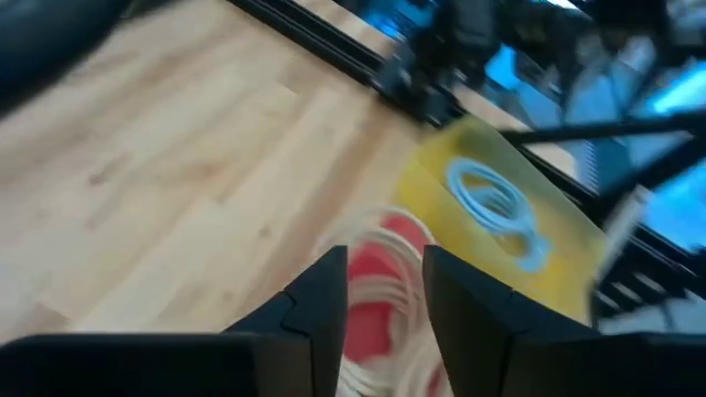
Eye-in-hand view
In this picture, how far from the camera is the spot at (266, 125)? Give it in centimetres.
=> 46.2cm.
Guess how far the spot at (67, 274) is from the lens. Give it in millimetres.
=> 287mm.
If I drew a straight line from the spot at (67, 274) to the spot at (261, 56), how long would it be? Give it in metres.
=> 0.384m.
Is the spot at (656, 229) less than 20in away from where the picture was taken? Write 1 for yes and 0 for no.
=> 0
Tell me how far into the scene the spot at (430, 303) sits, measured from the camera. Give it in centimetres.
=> 9.8cm.
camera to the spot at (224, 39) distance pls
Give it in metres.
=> 0.525m.
